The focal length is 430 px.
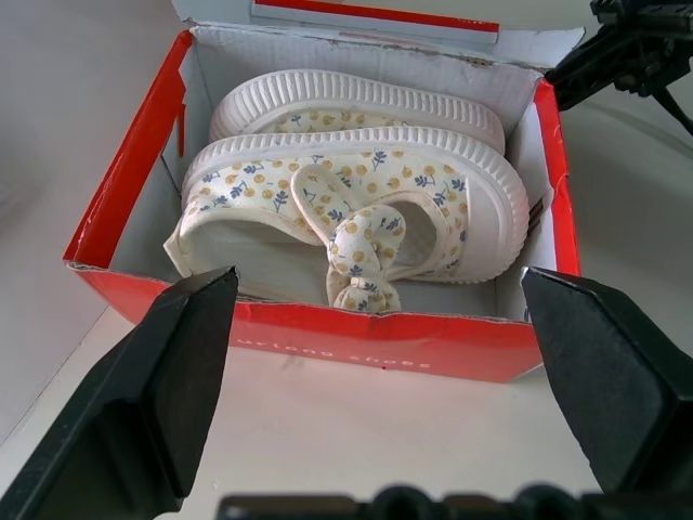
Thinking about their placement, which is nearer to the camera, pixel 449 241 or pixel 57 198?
pixel 449 241

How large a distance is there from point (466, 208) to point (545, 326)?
3.98 inches

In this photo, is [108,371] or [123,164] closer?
[108,371]

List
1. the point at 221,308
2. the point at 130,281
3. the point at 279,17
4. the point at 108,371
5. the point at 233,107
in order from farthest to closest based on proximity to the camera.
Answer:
1. the point at 279,17
2. the point at 233,107
3. the point at 130,281
4. the point at 221,308
5. the point at 108,371

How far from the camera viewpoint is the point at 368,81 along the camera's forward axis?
0.692 ft

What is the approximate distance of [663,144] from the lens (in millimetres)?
265

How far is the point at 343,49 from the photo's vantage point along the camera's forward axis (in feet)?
0.70

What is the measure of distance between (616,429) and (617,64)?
24.0 cm

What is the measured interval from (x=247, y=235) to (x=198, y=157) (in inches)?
1.66

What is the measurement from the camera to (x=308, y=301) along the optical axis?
20.6 centimetres

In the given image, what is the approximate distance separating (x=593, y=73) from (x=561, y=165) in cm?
9.8

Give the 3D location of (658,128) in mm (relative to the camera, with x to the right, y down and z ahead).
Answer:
(200, -87, 271)

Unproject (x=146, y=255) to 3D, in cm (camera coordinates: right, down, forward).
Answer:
(-9.3, -0.3, 19.7)

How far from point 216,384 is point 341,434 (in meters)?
0.13

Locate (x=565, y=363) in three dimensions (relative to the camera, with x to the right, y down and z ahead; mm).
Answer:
(43, 20, 83)

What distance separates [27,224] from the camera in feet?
0.83

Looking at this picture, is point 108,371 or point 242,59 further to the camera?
point 242,59

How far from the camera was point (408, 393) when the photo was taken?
205 mm

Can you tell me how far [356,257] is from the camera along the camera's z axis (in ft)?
0.55

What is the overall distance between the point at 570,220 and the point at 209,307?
0.491ft

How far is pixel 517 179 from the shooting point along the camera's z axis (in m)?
0.19

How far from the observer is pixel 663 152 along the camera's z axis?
0.26m

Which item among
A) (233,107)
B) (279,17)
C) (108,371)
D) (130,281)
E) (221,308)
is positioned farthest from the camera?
(279,17)
